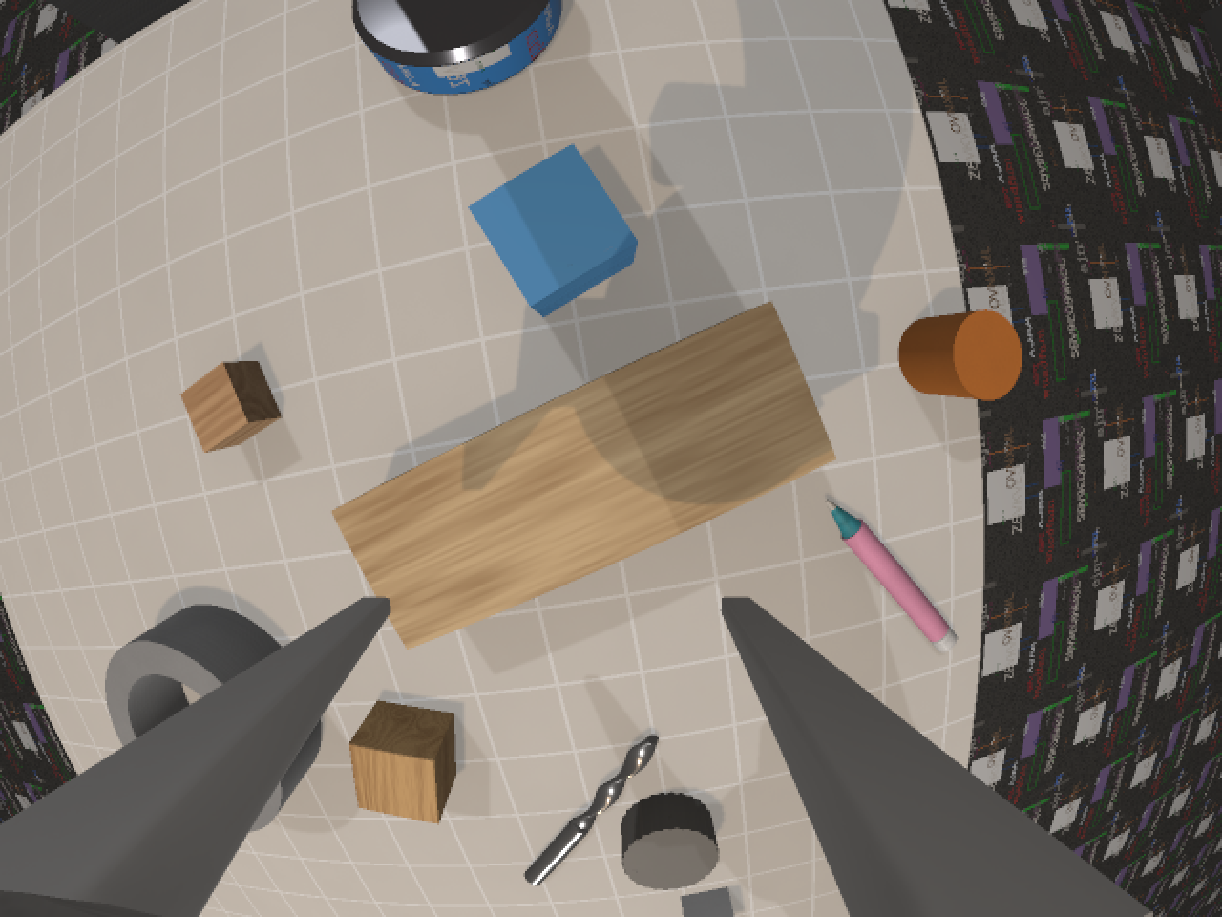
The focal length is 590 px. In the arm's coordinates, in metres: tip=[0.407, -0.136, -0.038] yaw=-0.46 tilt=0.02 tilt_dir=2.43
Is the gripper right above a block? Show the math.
Block: at (589, 478)
Spot straight below the gripper: (569, 535)
Offset right in the image ≈ 0.006 m
Offset up in the image ≈ 0.019 m
Image right, in the arm's axes = (cos(yaw), sin(yaw)) = (cos(-0.46), sin(-0.46)) = (0.896, -0.444)
Image up, in the arm's axes = (-sin(yaw), cos(yaw)) = (0.444, 0.896)
Move = offset right × image right + offset up × image up = 0.006 × (0.896, -0.444) + 0.019 × (0.444, 0.896) = (0.014, 0.014) m
Goal = tip + move = (0.407, -0.136) + (0.014, 0.014) = (0.421, -0.122) m
Length of the move = √(0.014² + 0.014²) = 0.01980 m
Lined up (within 0.02 m)? 0.01980 < 0.02, so yes
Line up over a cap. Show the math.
Cap: at (669, 841)
Spot straight below the gripper: (569, 535)
Offset right in the image ≈ 0.039 m
Offset up in the image ≈ -0.158 m
Image right, in the arm's axes = (cos(yaw), sin(yaw)) = (cos(-0.46), sin(-0.46)) = (0.896, -0.444)
Image up, in the arm's axes = (-sin(yaw), cos(yaw)) = (0.444, 0.896)
Move = offset right × image right + offset up × image up = 0.039 × (0.896, -0.444) + (-0.158) × (0.444, 0.896) = (-0.035, -0.159) m
Goal = tip + move = (0.407, -0.136) + (-0.035, -0.159) = (0.372, -0.295) m
Length of the move = √((-0.035)² + (-0.159)²) = 0.163 m
Lined up to begin with (within 0.02 m)? 0.163 ≥ 0.02, so no
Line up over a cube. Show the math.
Cube: at (556, 230)
Spot straight below the gripper: (569, 535)
Offset right in the image ≈ -0.004 m
Offset up in the image ≈ 0.098 m
Image right, in the arm's axes = (cos(yaw), sin(yaw)) = (cos(-0.46), sin(-0.46)) = (0.896, -0.444)
Image up, in the arm's axes = (-sin(yaw), cos(yaw)) = (0.444, 0.896)
Move = offset right × image right + offset up × image up = -0.004 × (0.896, -0.444) + 0.098 × (0.444, 0.896) = (0.040, 0.090) m
Goal = tip + move = (0.407, -0.136) + (0.040, 0.090) = (0.447, -0.046) m
Length of the move = √(0.040² + 0.090²) = 0.098 m
Lined up to begin with (within 0.02 m)? 0.098 ≥ 0.02, so no
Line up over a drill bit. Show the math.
Drill bit: at (587, 820)
Spot straight below the gripper: (569, 535)
Offset right in the image ≈ 0.000 m
Offset up in the image ≈ -0.161 m
Image right, in the arm's axes = (cos(yaw), sin(yaw)) = (cos(-0.46), sin(-0.46)) = (0.896, -0.444)
Image up, in the arm's axes = (-sin(yaw), cos(yaw)) = (0.444, 0.896)
Move = offset right × image right + offset up × image up = 0.000 × (0.896, -0.444) + (-0.161) × (0.444, 0.896) = (-0.071, -0.144) m
Goal = tip + move = (0.407, -0.136) + (-0.071, -0.144) = (0.336, -0.280) m
Length of the move = √((-0.071)² + (-0.144)²) = 0.161 m
Lined up to begin with (within 0.02 m)? 0.161 ≥ 0.02, so no
